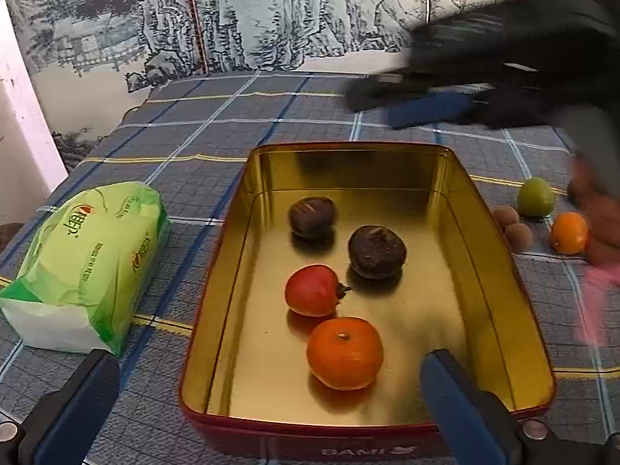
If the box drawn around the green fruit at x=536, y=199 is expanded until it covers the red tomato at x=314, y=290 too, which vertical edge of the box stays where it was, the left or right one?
right
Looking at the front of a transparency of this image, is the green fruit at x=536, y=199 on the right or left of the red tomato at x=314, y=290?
right
